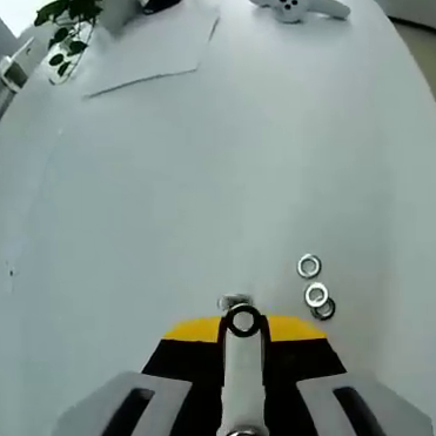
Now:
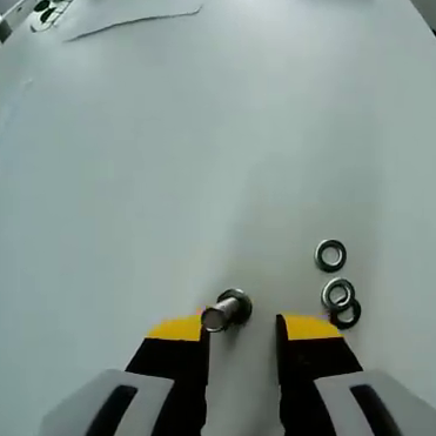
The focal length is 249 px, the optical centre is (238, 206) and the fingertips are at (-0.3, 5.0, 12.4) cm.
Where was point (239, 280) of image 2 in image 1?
[242, 289]
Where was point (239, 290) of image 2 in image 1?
[242, 297]
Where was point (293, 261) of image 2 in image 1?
[281, 272]
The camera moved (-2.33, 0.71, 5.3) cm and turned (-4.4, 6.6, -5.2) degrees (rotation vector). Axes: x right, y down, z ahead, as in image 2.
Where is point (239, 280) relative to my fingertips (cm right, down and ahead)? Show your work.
In image 1: (242, 289)
Lens distortion: small
Without the rotation = (242, 289) rotated by (4.4, -6.6, 5.2) degrees = (207, 267)
Shift in x = 207 - 239 = -32 px
Pixels from centre = 207 - 238 = -31 px
Depth = (focal length · move right - pixels from centre · move ahead) / shift = (249 · (-2.33) - (-31) · 5.3) / (-32) = (-580.17 - (-164.3)) / (-32) = -415.87 / (-32) = 13.0 cm
Right of the camera = (x - centre x) · depth / focal length = (239 - 238) · 13.0 / 249 = 0.1 cm
Down from the camera = (y - centre y) · depth / focal length = (280 - 206) · 13.0 / 249 = 3.9 cm
From the fingertips = (right, down, depth) - fingertips = (0.1, 3.9, 13.0) - (-0.3, 5.0, 12.4) = (0.4, -1.1, 0.6) cm
Would closing now pinch that exact spot? maybe
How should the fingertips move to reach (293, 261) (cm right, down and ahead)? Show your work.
In image 1: (281, 272)
Lens distortion: small
Without the rotation = (281, 272) rotated by (4.4, -6.6, 5.2) degrees = (246, 253)
Shift in x = 246 - 293 = -47 px
Pixels from centre = 246 - 238 = 8 px
Depth = (focal length · move right - pixels from centre · move ahead) / shift = (249 · (-2.33) - 8 · 5.3) / (-47) = (-580.17 - 42.4) / (-47) = -622.57 / (-47) = 13.2 cm
Right of the camera = (x - centre x) · depth / focal length = (293 - 238) · 13.2 / 249 = 2.9 cm
Down from the camera = (y - centre y) · depth / focal length = (261 - 206) · 13.2 / 249 = 2.9 cm
From the fingertips = (right, down, depth) - fingertips = (2.9, 2.9, 13.2) - (-0.3, 5.0, 12.4) = (3.2, -2.1, 0.8) cm
Would closing now pinch that exact spot? no
